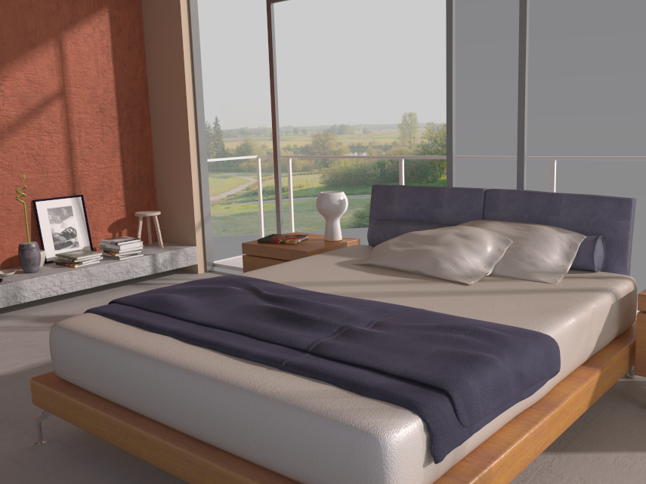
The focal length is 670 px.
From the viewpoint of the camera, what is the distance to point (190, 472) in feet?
7.41

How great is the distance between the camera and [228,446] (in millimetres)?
2170

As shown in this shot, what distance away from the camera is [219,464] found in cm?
215

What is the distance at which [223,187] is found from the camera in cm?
2311

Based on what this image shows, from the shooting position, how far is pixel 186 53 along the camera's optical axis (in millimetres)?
6113

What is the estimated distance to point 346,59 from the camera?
23.1m

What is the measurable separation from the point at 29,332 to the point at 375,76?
20.1 meters

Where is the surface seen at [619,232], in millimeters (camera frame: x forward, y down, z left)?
(3504, -48, -1550)

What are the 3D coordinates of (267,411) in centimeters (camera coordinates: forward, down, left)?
(202, 51, 17)

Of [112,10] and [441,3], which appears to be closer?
[112,10]

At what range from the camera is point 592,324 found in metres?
2.89

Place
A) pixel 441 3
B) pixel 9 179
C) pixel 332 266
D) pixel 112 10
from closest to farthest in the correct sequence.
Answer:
pixel 332 266 → pixel 9 179 → pixel 112 10 → pixel 441 3

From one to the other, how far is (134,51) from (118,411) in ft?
15.2

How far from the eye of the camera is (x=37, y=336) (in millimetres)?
4619

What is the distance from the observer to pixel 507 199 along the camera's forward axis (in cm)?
391

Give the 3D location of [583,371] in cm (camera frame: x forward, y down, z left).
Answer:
(282, 55, -110)

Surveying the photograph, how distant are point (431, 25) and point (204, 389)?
23.1 metres

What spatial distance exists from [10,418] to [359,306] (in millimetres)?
1830

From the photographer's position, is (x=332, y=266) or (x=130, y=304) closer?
(x=130, y=304)

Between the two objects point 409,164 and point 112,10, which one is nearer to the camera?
point 112,10

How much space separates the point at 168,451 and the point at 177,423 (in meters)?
0.10

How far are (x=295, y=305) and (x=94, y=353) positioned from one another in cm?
83

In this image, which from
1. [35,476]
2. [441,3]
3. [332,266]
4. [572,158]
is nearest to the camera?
[35,476]
